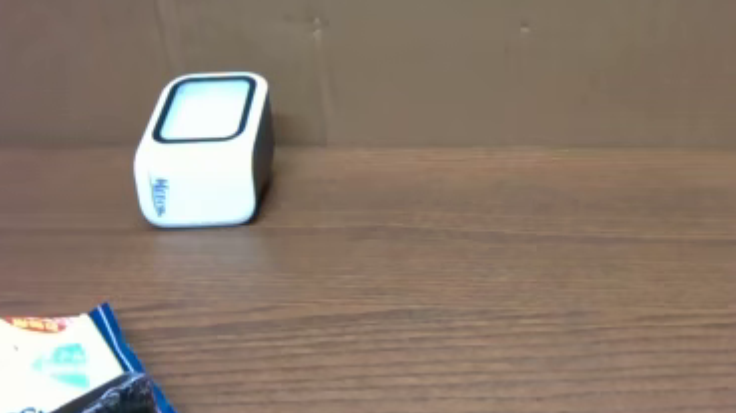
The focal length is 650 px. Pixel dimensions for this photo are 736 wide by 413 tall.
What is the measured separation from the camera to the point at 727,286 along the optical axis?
394 mm

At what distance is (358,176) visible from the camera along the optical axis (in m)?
0.592

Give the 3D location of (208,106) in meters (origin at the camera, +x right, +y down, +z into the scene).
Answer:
(-0.128, -0.082, 0.551)

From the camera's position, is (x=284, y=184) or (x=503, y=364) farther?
(x=284, y=184)

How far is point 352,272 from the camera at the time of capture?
1.503ft

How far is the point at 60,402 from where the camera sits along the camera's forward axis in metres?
0.324

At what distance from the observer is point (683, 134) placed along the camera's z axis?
1.921 ft

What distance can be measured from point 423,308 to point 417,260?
0.056 m

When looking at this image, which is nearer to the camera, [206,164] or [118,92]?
[206,164]

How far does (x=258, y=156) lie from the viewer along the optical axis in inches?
20.99

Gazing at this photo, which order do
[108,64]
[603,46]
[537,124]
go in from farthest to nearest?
1. [108,64]
2. [537,124]
3. [603,46]

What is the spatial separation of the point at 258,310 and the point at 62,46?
15.82 inches

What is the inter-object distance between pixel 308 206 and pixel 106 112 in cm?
28.0

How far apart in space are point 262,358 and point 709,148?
0.454 meters

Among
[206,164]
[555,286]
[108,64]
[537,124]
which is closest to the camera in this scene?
[555,286]

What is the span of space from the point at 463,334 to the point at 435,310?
29 mm

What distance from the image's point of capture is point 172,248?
51.1 centimetres

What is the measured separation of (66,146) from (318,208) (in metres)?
0.324

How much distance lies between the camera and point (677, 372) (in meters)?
0.336

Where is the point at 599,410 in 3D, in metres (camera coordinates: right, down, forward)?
(0.118, 0.104, 0.321)

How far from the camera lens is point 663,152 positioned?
580mm

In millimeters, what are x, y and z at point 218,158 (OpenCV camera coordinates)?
(-110, -37, 510)

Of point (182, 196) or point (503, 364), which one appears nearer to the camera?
point (503, 364)
